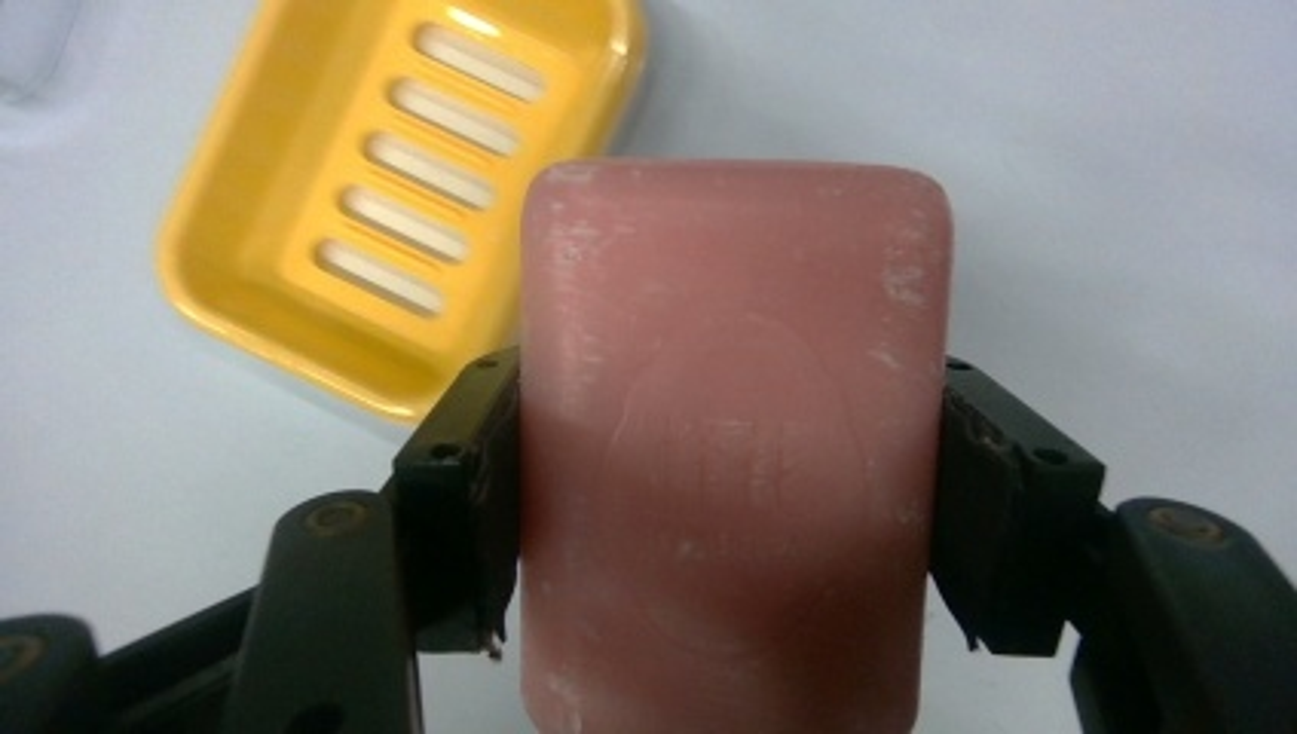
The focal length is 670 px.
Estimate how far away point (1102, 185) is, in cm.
20.1
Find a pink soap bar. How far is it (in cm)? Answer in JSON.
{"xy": [735, 282], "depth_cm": 6.5}
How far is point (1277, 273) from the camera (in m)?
0.201
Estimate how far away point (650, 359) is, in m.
0.067
